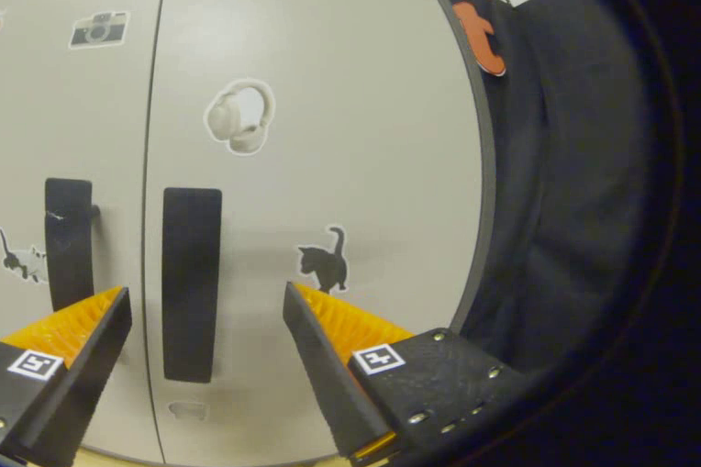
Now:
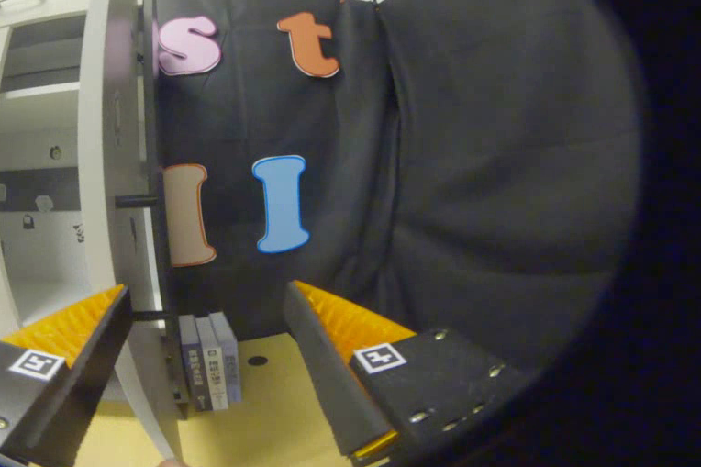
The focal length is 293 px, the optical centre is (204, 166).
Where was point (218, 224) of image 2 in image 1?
hidden
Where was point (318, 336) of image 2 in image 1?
on the gripper
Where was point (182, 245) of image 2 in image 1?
hidden
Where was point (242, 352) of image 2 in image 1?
hidden
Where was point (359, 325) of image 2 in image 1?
on the gripper
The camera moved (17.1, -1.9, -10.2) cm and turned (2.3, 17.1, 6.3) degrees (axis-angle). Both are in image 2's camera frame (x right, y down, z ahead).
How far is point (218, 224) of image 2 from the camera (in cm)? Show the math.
Match in image 1: hidden, so can't triangulate
Depth by eye ≈ 59.7 cm
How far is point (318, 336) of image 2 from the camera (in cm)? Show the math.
Match in image 1: it moves with the camera, so can't triangulate
Depth by eye ≈ 9.1 cm
